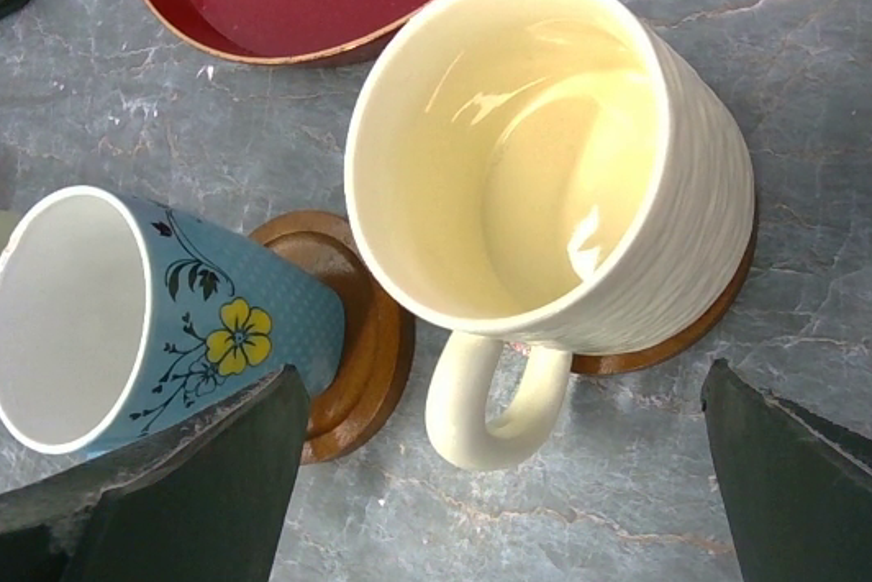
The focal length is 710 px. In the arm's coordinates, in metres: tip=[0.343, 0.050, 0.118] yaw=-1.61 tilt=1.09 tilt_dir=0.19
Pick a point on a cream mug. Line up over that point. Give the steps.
Cream mug: pixel (551, 200)
Going straight down, the gripper lands at: (635, 392)
Offset right in the image ≈ -0.024 m
Offset up in the image ≈ 0.068 m
Image right, in the arm's axes = (cos(yaw), sin(yaw)) = (cos(-1.61), sin(-1.61)) = (-0.039, -0.999)
Image up, in the arm's axes = (-sin(yaw), cos(yaw)) = (0.999, -0.039)
Move = offset right * image right + offset up * image up = -0.024 * (-0.039, -0.999) + 0.068 * (0.999, -0.039) = (0.069, 0.021) m
Goal = tip + move = (0.343, 0.050) + (0.069, 0.021) = (0.412, 0.071) m
Length of the move = sqrt(0.069^2 + 0.021^2) = 0.072 m
Lined up already (within 0.02 m)? 0.072 >= 0.02, so no
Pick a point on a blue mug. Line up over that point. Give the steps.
Blue mug: pixel (145, 358)
Going straight down, the gripper lands at: (635, 392)
Offset right in the image ≈ -0.109 m
Offset up in the image ≈ 0.009 m
Image right, in the arm's axes = (cos(yaw), sin(yaw)) = (cos(-1.61), sin(-1.61)) = (-0.039, -0.999)
Image up, in the arm's axes = (-sin(yaw), cos(yaw)) = (0.999, -0.039)
Move = offset right * image right + offset up * image up = -0.109 * (-0.039, -0.999) + 0.009 * (0.999, -0.039) = (0.013, 0.109) m
Goal = tip + move = (0.343, 0.050) + (0.013, 0.109) = (0.356, 0.159) m
Length of the move = sqrt(0.013^2 + 0.109^2) = 0.110 m
Lined up already (within 0.02 m)? 0.110 >= 0.02, so no
